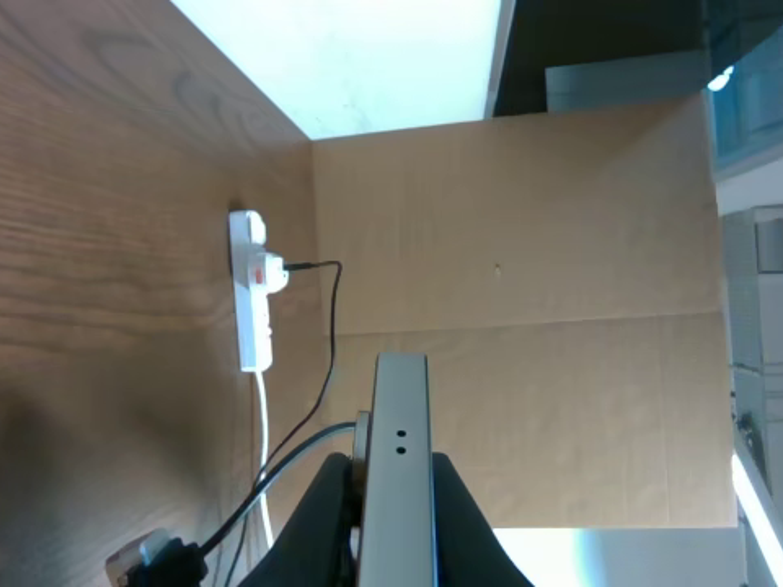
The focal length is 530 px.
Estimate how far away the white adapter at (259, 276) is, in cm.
69.8
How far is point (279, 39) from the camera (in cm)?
66.5
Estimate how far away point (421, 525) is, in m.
0.068
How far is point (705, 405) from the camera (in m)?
0.963
